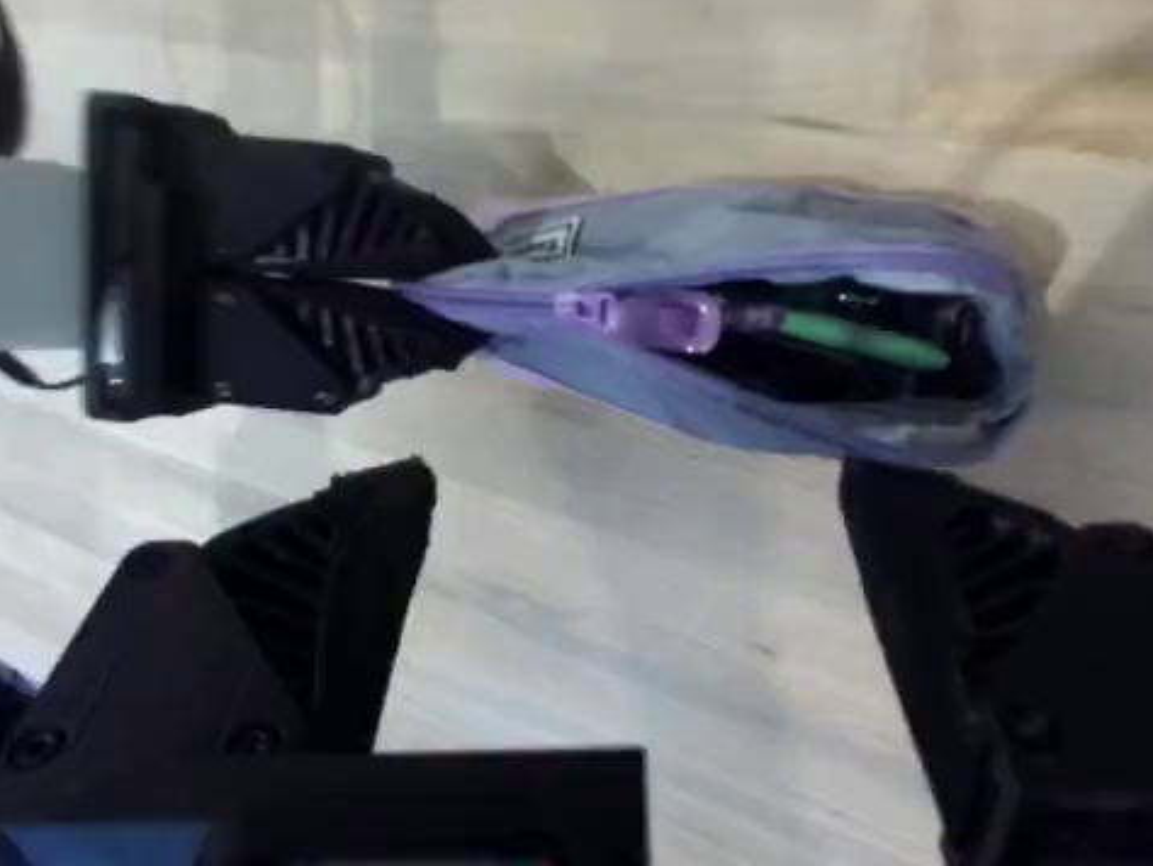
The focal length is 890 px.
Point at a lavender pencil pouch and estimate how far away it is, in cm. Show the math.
Position in the image: (687, 261)
Edges: (420, 283), (1030, 340)
Size in the image = √((1030 − 420)² + (340 − 283)²) = 613 px
Actual size ≈ 19.1 cm
Depth = focal length × actual size / size in the image = 890 × 19.1 / 613 = 27.7 cm
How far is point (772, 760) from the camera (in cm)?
38.4
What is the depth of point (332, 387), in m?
0.294
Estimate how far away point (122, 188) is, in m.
0.274
